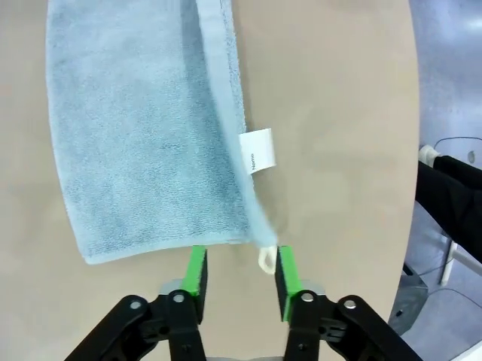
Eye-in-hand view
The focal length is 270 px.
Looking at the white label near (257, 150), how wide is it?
2.6cm.
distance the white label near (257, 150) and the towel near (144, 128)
9.2cm.
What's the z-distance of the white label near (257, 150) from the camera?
21.5cm.
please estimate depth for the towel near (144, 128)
20.3cm.
